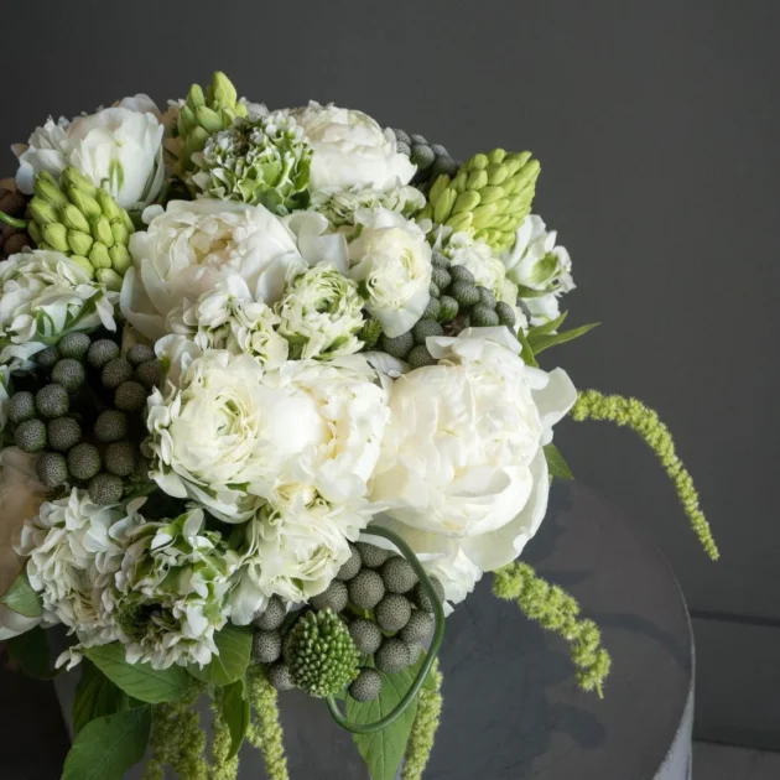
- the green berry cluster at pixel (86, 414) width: 7 cm
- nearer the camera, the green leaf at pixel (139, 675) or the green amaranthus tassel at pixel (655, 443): the green leaf
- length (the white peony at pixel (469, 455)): 12 cm
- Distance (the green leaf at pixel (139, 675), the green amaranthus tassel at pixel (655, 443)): 30 cm
